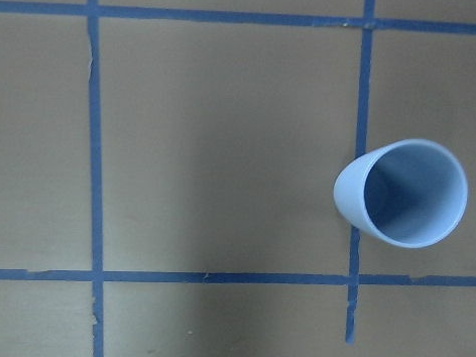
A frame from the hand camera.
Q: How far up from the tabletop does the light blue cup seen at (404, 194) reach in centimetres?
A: 8.4 cm
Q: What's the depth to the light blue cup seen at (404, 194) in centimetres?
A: 44.2 cm
